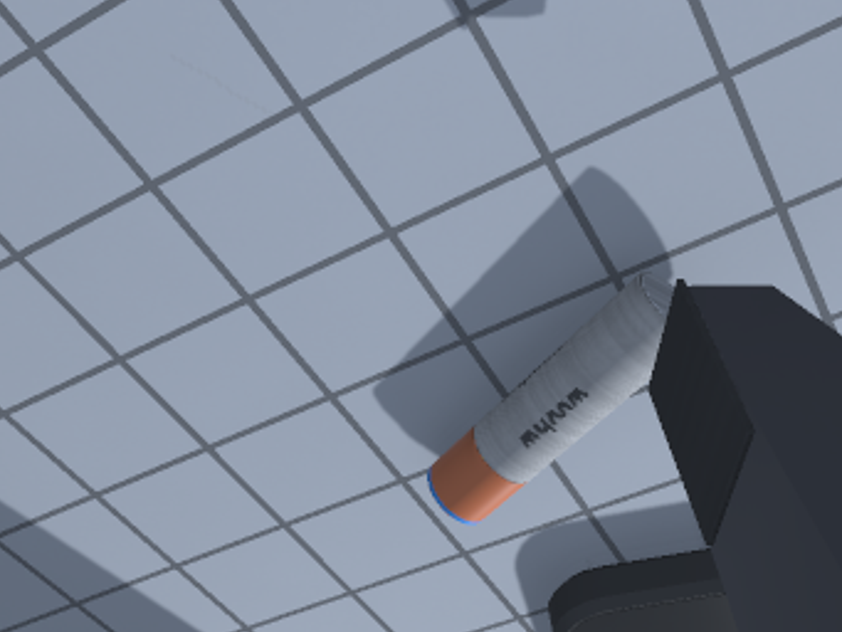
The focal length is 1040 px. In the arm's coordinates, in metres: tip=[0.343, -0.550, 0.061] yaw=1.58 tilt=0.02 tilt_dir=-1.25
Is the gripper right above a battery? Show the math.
Battery: at (554, 403)
Spot straight below the gripper: (308, 220)
Error right in the picture: about 0.032 m
Error up in the picture: about -0.022 m
Picture right, in the arm's axes = (cos(yaw), sin(yaw)) = (cos(1.58), sin(1.58)) = (-0.009, 1.000)
Picture up, in the arm's axes = (-sin(yaw), cos(yaw)) = (-1.000, -0.009)
Move = error right * picture right + error up * picture up = 0.032 * (-0.009, 1.000) + (-0.022) * (-1.000, -0.009) = (0.022, 0.032) m
Target = tip + move = (0.343, -0.550) + (0.022, 0.032) = (0.365, -0.518) m
Length of the move = sqrt(0.022^2 + 0.032^2) = 0.039 m
Lined up (within 0.02 m)? 0.039 >= 0.02, so no
